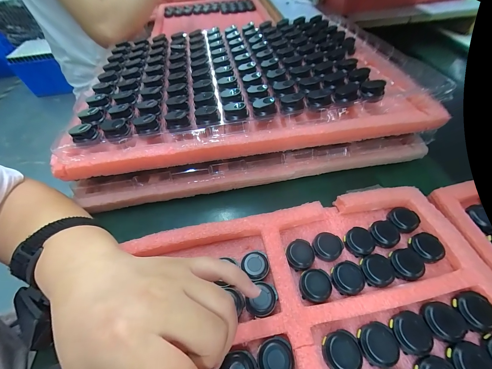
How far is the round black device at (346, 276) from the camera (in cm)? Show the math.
Opposite edges: (348, 260), (348, 295)
Physical size: about 3.4 cm
Size in the image = 295 - 260 = 35 px
Focal length: about 220 px
Depth = focal length * physical size / size in the image = 220 * 3.4 / 35 = 21.4 cm
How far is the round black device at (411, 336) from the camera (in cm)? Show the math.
Opposite edges: (400, 311), (424, 355)
Physical size: about 4.2 cm
Size in the image = sqrt((424 - 400)^2 + (355 - 311)^2) = 50 px
Depth = focal length * physical size / size in the image = 220 * 4.2 / 50 = 18.5 cm
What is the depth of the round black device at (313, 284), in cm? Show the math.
Opposite edges: (315, 269), (315, 304)
Physical size: about 3.4 cm
Size in the image = 304 - 269 = 35 px
Depth = focal length * physical size / size in the image = 220 * 3.4 / 35 = 21.4 cm
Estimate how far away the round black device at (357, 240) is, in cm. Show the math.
Opposite edges: (344, 243), (375, 243)
Physical size: about 3.4 cm
Size in the image = 375 - 344 = 31 px
Depth = focal length * physical size / size in the image = 220 * 3.4 / 31 = 24.1 cm
